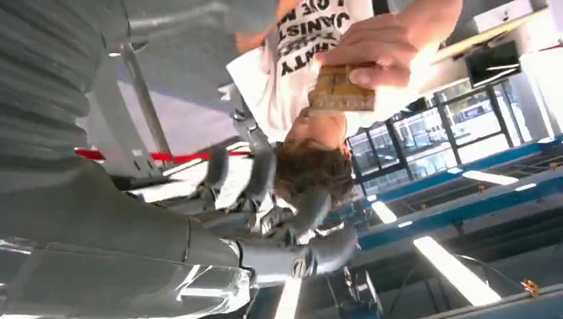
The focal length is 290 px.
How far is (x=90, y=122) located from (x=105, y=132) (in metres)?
0.08

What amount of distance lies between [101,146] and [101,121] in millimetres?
108

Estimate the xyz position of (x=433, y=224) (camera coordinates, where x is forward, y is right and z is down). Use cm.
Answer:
(366.7, 194.3, 80.6)

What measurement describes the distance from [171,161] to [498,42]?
2767mm

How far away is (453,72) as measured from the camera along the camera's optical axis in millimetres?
2483

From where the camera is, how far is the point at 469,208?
3.55 meters

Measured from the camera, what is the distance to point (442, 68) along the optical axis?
2.50 m

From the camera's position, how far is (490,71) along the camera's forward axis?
8.020 ft

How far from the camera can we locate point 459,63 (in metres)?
2.46

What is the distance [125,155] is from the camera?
1226mm

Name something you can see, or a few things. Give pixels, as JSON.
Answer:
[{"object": "card", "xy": [340, 89]}]

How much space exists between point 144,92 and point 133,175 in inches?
32.44

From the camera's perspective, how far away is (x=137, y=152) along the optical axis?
129.9cm

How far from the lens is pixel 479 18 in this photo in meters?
2.23

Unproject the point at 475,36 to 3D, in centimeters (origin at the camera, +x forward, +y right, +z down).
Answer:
(221.0, 150.2, -96.9)
